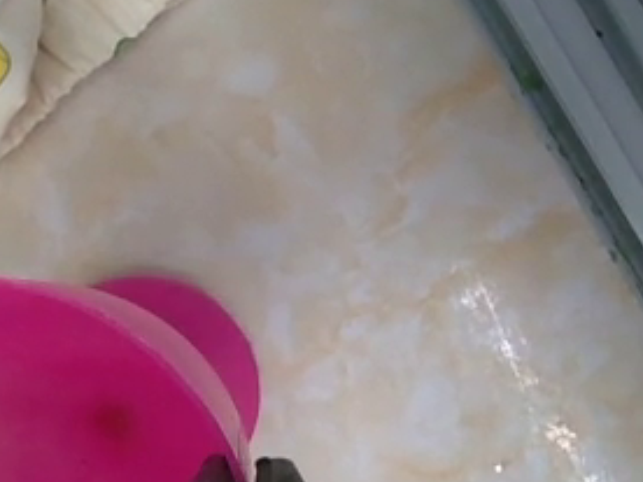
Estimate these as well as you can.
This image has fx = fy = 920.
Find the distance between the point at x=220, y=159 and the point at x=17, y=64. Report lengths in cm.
roughly 7.1cm
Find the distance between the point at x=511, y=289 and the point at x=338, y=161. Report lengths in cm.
roughly 6.7cm
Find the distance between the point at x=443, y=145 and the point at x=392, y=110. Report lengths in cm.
roughly 1.9cm
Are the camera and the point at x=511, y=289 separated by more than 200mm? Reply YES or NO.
YES
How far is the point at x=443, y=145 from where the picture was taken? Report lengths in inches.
roughly 11.4in
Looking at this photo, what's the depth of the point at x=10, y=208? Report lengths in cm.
roughly 29.5cm
